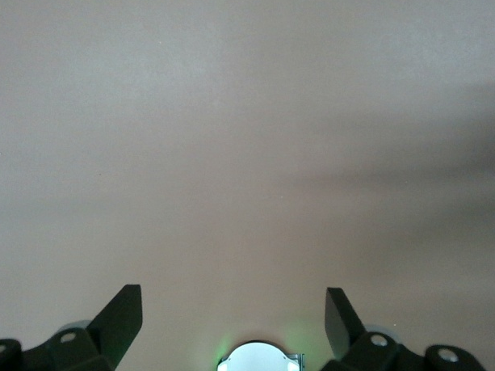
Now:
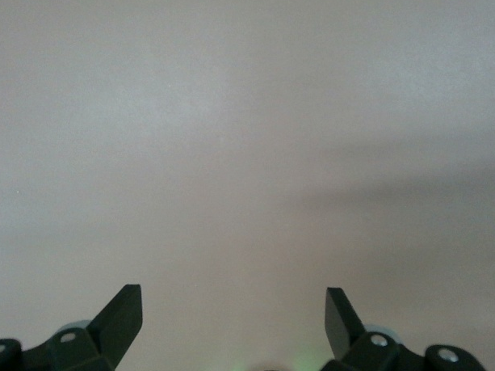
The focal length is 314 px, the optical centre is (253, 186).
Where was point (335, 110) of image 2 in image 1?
[339, 75]
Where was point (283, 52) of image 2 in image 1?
[285, 7]
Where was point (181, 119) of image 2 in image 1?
[172, 80]
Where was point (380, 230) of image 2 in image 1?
[379, 205]
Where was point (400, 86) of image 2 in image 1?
[411, 51]
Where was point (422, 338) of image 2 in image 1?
[413, 313]
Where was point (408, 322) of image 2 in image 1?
[400, 297]
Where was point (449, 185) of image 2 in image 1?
[454, 161]
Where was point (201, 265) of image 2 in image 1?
[192, 235]
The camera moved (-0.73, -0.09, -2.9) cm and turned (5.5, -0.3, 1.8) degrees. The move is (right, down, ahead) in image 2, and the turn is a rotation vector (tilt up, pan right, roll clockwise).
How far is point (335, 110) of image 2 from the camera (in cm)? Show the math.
Match in image 1: (339, 75)
Lens distortion: small
Without the rotation = (339, 75) rotated by (-5.5, 0.3, -1.8) degrees = (335, 105)
Shift in y = 105 - 110 = -5 px, too small to triangulate
Depth ≈ 57.6 cm
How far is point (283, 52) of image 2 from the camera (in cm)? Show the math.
Match in image 1: (285, 7)
Lens distortion: small
Without the rotation = (285, 7) rotated by (-5.5, 0.3, -1.8) degrees = (280, 44)
Shift in y = 44 - 52 = -8 px, too small to triangulate
Depth ≈ 55.9 cm
